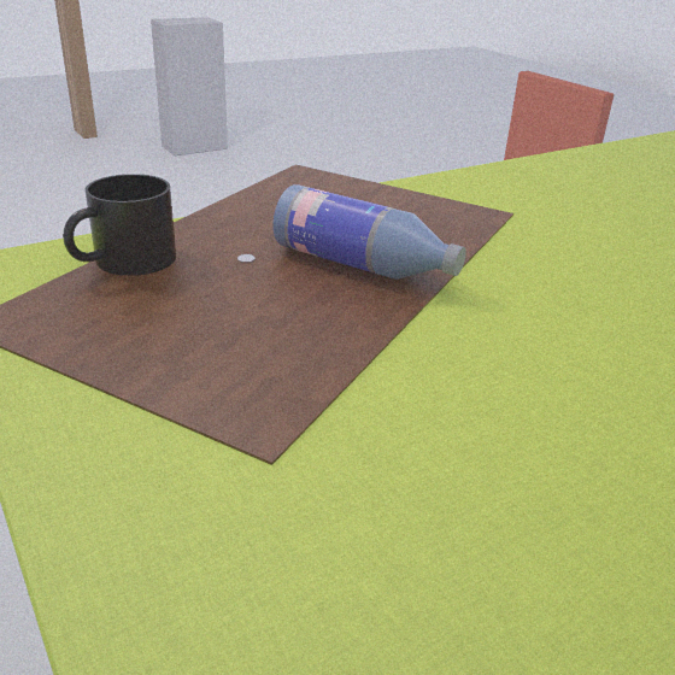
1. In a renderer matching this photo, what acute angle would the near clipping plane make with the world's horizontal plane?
58°
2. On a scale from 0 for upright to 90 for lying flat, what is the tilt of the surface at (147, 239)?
0°
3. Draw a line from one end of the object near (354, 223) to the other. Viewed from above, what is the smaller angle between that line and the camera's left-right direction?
30°
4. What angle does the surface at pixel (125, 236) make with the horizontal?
90°
